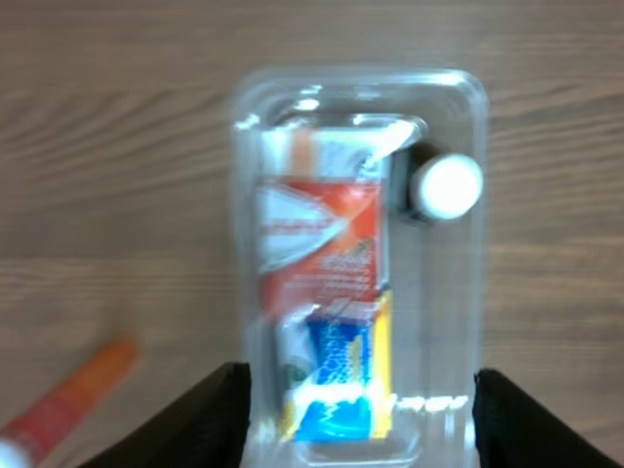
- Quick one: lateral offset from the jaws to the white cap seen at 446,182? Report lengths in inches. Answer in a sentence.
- The left/right displacement of the white cap seen at 446,182 relative to the tool tip is 1.7 inches right.
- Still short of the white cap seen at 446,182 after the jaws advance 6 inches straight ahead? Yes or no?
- No.
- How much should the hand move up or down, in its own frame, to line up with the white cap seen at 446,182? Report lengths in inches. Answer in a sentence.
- The gripper-frame vertical offset from the gripper line to the white cap seen at 446,182 comes out to 0.2 inches up.
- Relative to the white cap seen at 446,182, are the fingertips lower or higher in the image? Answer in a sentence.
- In the image, the fingertips appear lower than the white cap seen at 446,182.
